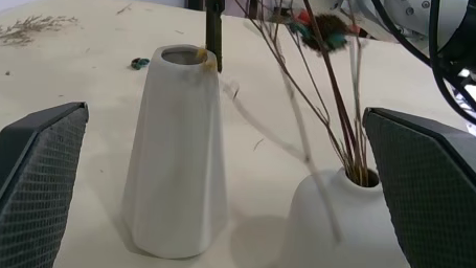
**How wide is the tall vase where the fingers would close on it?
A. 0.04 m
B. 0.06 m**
B

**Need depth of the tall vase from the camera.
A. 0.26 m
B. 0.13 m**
A

